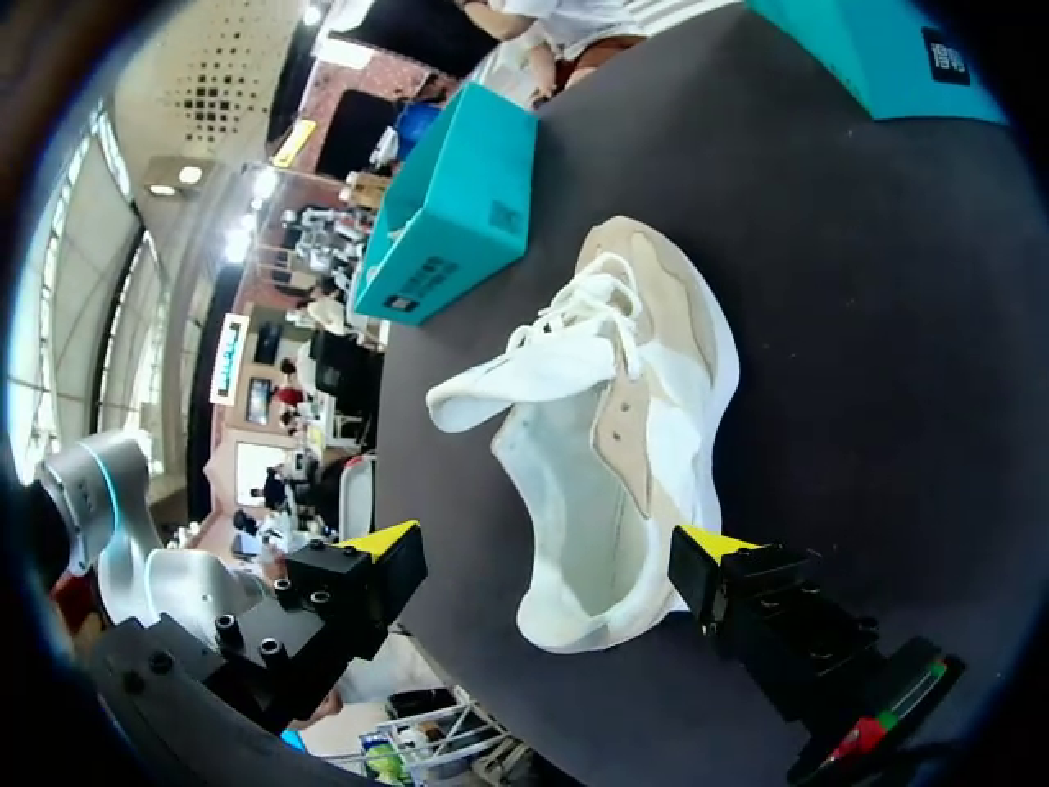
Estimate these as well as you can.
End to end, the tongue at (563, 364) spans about 3.4 inches.
